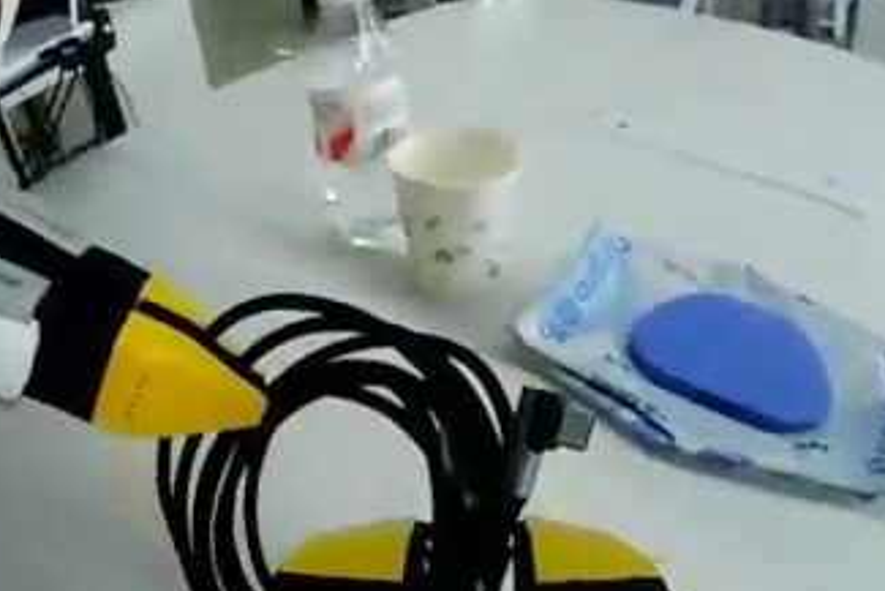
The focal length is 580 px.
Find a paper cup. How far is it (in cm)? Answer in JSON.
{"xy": [464, 205], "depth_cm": 27.6}
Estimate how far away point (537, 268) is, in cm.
34.7
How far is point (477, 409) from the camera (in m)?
0.14
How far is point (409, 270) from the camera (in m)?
0.35
